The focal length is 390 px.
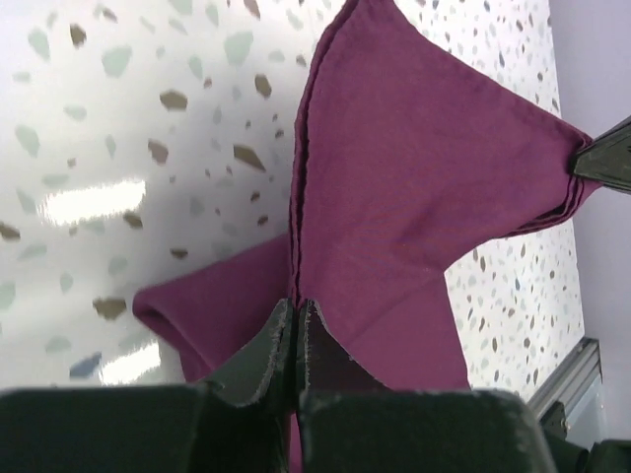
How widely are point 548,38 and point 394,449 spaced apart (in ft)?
2.609

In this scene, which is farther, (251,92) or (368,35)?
(251,92)

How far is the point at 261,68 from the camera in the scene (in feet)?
1.014

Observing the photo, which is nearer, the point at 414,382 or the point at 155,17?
the point at 155,17

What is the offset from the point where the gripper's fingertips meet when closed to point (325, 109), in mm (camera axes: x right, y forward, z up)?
(10, 38, 87)

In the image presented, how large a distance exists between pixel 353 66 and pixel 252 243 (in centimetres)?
16.1

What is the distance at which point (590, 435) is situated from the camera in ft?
2.519

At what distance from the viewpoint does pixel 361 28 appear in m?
0.196

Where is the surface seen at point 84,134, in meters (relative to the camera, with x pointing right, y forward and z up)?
(-0.147, 0.235, 0.065)

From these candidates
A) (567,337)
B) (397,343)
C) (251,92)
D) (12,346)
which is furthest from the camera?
(567,337)

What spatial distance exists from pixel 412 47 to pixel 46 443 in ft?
0.758

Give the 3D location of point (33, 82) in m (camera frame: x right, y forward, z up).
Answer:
(-0.167, 0.220, 0.091)

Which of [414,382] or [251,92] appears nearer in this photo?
[251,92]

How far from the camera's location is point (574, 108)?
0.676 metres

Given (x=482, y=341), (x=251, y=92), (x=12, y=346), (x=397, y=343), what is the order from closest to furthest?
(x=12, y=346)
(x=251, y=92)
(x=397, y=343)
(x=482, y=341)

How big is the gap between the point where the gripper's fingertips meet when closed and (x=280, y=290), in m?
0.141

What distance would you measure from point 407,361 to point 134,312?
0.808ft

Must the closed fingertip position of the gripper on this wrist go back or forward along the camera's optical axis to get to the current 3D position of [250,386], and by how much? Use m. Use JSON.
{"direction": "back", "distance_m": 0.078}

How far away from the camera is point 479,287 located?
512mm

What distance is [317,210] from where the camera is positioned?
0.605ft

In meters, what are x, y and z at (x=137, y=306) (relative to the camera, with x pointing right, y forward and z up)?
(-0.120, 0.249, -0.044)

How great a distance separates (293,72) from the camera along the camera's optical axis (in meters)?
0.328

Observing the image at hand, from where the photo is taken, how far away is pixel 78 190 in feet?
0.766

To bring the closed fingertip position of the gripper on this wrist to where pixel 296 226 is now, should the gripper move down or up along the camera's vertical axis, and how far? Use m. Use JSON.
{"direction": "up", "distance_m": 0.030}

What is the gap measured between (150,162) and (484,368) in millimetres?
485

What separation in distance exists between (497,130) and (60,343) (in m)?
0.299

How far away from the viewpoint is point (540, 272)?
0.627 m
